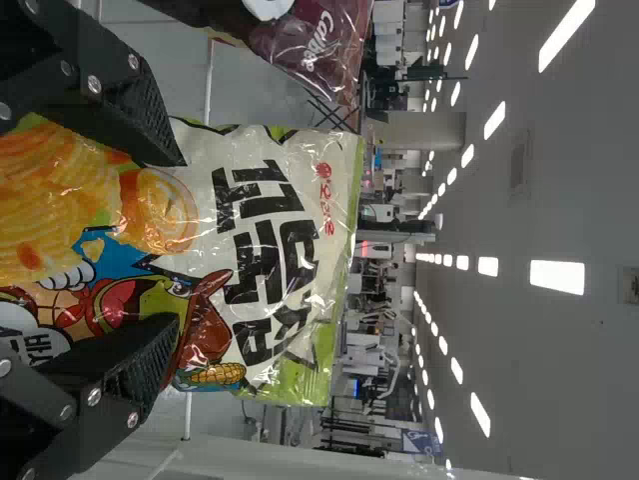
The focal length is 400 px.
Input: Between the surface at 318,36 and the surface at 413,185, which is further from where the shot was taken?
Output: The surface at 413,185.
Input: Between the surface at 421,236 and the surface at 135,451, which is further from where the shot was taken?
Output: The surface at 421,236.
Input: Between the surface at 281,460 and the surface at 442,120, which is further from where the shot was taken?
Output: The surface at 442,120.
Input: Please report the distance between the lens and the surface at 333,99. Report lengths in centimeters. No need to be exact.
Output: 22 cm.
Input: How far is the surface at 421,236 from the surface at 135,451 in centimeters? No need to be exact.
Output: 409 cm.
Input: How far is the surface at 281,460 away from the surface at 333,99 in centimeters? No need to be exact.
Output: 21 cm.
